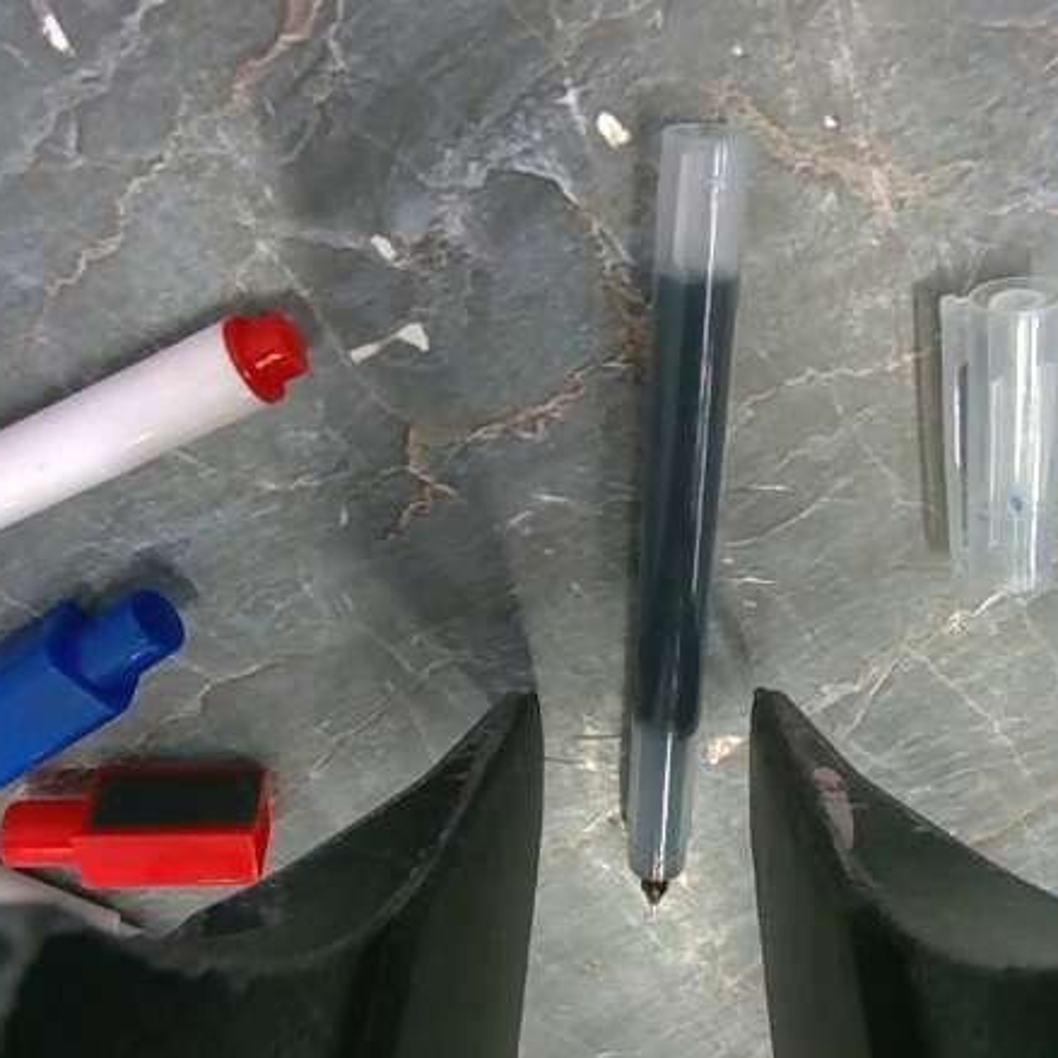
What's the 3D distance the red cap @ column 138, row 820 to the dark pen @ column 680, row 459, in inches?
Close to 3.5 inches.

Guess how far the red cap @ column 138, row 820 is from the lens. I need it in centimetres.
Depth: 14.0 centimetres.

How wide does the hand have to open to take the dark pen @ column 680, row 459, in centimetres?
About 1.0 centimetres across.

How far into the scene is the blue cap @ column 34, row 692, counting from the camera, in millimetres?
Its depth is about 124 millimetres.

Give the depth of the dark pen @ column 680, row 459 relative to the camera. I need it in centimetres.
Maybe 12.6 centimetres.

